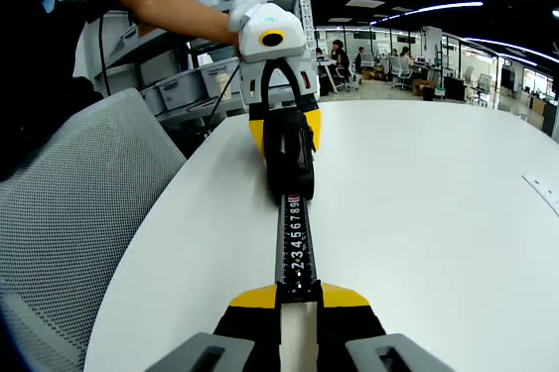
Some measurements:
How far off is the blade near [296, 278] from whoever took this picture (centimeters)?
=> 12.5 centimeters.
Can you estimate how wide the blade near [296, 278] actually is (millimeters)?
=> 24 millimeters.
